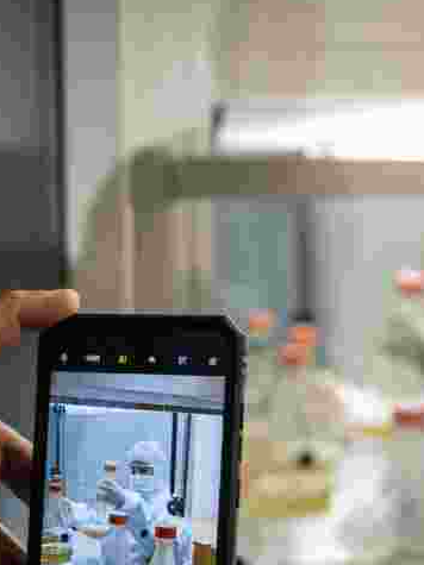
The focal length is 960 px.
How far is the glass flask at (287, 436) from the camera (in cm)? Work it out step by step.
Edge pixels: (276, 354), (261, 518)
True size ≈ 15.3 cm
Apparent size = √((276 - 261)² + (518 - 354)²) = 165 px
Distance = focal length · true size / apparent size = 960 · 15.3 / 165 = 89.0 cm
